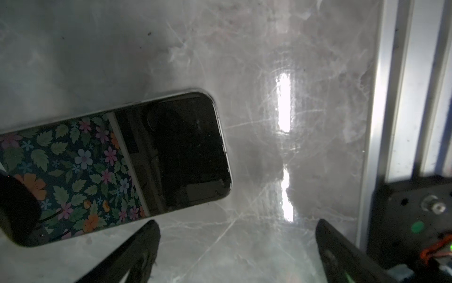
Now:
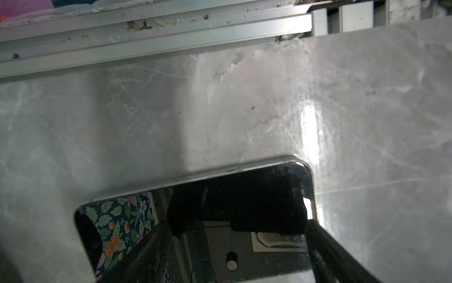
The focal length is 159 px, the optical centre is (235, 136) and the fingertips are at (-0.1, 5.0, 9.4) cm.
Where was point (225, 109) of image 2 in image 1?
[118, 34]
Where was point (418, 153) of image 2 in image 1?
[318, 85]
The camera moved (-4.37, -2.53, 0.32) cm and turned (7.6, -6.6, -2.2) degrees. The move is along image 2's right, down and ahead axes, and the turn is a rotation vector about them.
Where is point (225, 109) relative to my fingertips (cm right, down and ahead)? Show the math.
Same point in image 1: (118, 34)
Lens distortion: small
Corrected for the turn = (118, 34) rotated by (-7.6, 6.6, 2.2) degrees = (154, 64)
Parallax in x = 154 - 225 = -71 px
Pixels from centre = 154 - 235 = -81 px
Depth = (focal length · move right - pixels from centre · move ahead) / parallax = (159 · (-4.37) - (-81) · 0.32) / (-71) = (-694.83 - (-25.92)) / (-71) = -668.91 / (-71) = 9.4 cm
Right of the camera = (x - centre x) · depth / focal length = (225 - 235) · 9.4 / 159 = -0.6 cm
Down from the camera = (y - centre y) · depth / focal length = (109 - 136) · 9.4 / 159 = -1.6 cm
Offset = (right, down, depth) - fingertips = (-0.6, -1.6, 9.4) - (-0.1, 5.0, 9.4) = (-0.5, -6.6, 0.0) cm
Would closing now pinch that exact spot? no
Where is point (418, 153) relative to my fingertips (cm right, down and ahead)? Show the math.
Same point in image 1: (318, 85)
Lens distortion: small
Corrected for the turn = (318, 85) rotated by (-7.6, 6.6, 2.2) degrees = (341, 108)
Parallax in x = 341 - 418 = -77 px
Pixels from centre = 341 - 235 = 106 px
Depth = (focal length · move right - pixels from centre · move ahead) / parallax = (159 · (-4.37) - 106 · 0.32) / (-77) = (-694.83 - 33.92) / (-77) = -728.75 / (-77) = 9.5 cm
Right of the camera = (x - centre x) · depth / focal length = (418 - 235) · 9.5 / 159 = 10.9 cm
Down from the camera = (y - centre y) · depth / focal length = (153 - 136) · 9.5 / 159 = 1.0 cm
Offset = (right, down, depth) - fingertips = (10.9, 1.0, 9.5) - (-0.1, 5.0, 9.4) = (11.0, -4.0, 0.1) cm
Would closing now pinch that exact spot? no
